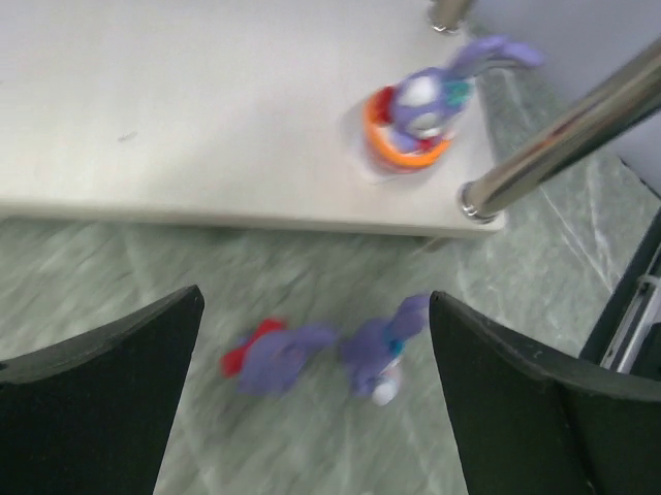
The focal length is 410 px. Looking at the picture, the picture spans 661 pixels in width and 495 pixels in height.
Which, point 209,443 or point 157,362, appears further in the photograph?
point 209,443

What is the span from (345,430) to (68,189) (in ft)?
0.684

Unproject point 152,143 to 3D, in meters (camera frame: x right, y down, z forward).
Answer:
(-0.094, -0.057, 0.214)

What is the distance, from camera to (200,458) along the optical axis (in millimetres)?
229

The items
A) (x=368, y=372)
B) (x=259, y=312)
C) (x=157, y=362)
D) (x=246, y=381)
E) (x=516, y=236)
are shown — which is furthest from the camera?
(x=516, y=236)

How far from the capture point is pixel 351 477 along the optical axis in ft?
0.814

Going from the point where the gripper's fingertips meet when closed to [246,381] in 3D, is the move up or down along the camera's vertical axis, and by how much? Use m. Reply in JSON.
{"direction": "down", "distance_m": 0.053}

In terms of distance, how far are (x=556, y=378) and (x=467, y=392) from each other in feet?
0.134

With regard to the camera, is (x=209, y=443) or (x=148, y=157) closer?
(x=148, y=157)

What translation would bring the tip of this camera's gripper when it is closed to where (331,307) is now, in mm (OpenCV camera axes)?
(7, 22, 131)

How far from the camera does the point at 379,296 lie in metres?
0.294

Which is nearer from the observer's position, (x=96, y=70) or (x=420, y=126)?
(x=420, y=126)

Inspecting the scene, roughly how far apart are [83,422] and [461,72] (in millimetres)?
180

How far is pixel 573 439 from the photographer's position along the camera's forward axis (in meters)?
0.061

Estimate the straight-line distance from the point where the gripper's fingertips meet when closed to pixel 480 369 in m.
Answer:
0.068

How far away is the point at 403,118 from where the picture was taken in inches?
7.52

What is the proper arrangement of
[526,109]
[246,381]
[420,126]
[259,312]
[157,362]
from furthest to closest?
[526,109] → [259,312] → [246,381] → [420,126] → [157,362]

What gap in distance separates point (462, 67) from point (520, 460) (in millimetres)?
152

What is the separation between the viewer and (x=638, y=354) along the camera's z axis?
34.5 centimetres

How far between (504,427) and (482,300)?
24.8cm

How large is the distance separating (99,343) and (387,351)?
0.531 ft

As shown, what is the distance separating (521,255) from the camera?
1.131ft

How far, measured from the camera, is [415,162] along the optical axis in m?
0.208

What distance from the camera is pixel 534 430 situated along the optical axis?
73 millimetres

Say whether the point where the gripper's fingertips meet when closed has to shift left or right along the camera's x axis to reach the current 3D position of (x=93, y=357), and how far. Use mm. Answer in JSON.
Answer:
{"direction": "left", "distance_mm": 43}

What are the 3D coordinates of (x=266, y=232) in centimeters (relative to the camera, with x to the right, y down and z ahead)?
(-4.4, -1.2, 28.5)

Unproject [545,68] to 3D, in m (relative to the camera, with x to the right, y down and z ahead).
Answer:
(0.245, -0.206, 0.453)
